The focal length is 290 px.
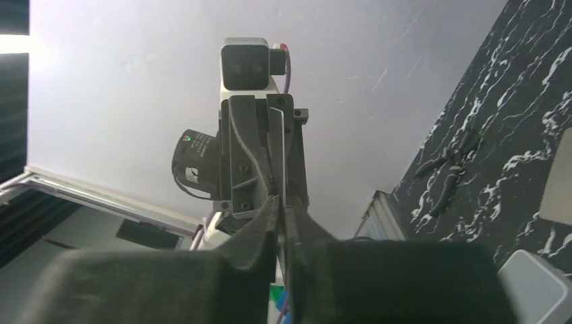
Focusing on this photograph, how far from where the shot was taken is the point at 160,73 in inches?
27.30

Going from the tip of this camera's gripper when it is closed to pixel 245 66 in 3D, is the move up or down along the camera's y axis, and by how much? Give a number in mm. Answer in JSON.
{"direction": "up", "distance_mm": 106}

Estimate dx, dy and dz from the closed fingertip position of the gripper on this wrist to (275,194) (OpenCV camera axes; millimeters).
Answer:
(-4, -2, 14)

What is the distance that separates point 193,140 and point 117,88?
53.6 centimetres

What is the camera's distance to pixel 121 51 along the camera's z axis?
0.677m

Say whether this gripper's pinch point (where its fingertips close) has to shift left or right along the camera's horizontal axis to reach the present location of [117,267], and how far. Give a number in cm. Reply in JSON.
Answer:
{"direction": "left", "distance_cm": 1.7}

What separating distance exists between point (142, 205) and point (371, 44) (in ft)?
2.433

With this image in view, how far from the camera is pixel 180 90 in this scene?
70.8 centimetres

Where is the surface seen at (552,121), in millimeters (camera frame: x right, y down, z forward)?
(351, -58, 382)

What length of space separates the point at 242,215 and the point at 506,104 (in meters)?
0.480

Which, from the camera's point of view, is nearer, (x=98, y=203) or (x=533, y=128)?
(x=533, y=128)

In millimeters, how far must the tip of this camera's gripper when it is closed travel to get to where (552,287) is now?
330

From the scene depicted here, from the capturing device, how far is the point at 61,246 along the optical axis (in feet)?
9.531

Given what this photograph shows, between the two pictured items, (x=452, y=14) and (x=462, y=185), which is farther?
(x=452, y=14)

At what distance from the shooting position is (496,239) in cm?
40.2

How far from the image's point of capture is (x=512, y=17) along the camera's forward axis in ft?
1.715

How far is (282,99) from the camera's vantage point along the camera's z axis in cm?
24.3

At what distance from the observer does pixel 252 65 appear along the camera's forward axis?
0.259m

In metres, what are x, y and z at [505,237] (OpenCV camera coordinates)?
(0.295, 0.098, 0.390)

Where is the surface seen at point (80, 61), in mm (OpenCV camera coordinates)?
(-493, -247, 692)

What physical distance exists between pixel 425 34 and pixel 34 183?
3.451 ft

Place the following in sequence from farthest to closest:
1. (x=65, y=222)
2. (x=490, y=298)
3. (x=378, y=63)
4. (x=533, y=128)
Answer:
1. (x=65, y=222)
2. (x=378, y=63)
3. (x=533, y=128)
4. (x=490, y=298)

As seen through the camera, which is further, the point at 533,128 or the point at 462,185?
the point at 462,185

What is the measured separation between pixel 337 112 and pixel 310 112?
66 mm

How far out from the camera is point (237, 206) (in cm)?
22.2

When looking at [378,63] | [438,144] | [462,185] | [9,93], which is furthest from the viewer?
[9,93]

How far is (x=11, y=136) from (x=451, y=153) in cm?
288.3
